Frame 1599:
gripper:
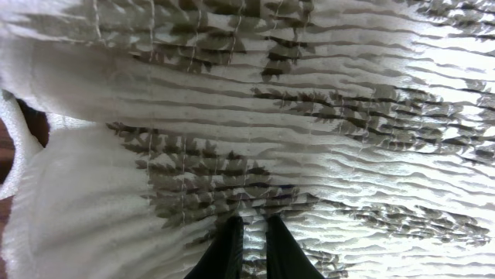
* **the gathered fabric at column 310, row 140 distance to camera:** 8.9cm
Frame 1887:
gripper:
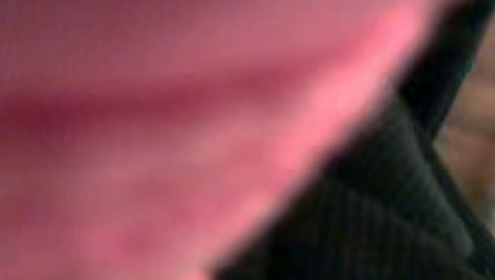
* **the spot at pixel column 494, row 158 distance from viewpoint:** 9.2cm
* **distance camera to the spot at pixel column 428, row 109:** 8.6cm
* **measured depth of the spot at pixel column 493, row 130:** 9.1cm
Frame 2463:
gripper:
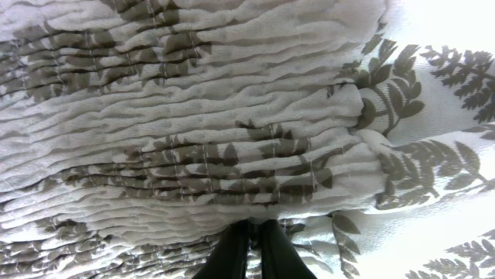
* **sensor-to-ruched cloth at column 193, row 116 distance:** 7.6cm
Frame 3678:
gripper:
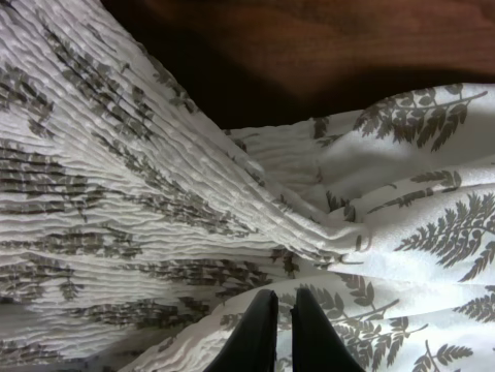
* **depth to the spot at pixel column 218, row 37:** 16.8cm
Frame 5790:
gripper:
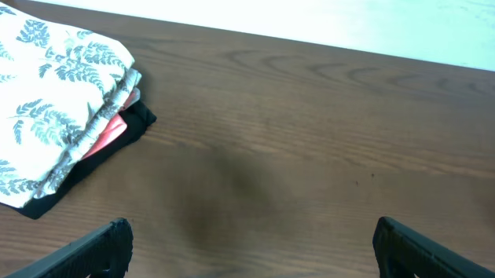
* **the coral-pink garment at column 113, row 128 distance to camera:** 35.8cm
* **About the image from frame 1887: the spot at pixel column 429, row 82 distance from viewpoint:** 8.6cm
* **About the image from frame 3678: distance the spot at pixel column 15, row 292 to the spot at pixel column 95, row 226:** 6.5cm
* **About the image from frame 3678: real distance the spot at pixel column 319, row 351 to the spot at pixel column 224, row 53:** 14.9cm
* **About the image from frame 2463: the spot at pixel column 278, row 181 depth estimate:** 8.1cm
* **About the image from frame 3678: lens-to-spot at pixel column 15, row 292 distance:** 20.2cm
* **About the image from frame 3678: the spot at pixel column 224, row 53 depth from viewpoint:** 17.0cm
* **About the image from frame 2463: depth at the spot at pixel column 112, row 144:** 7.7cm
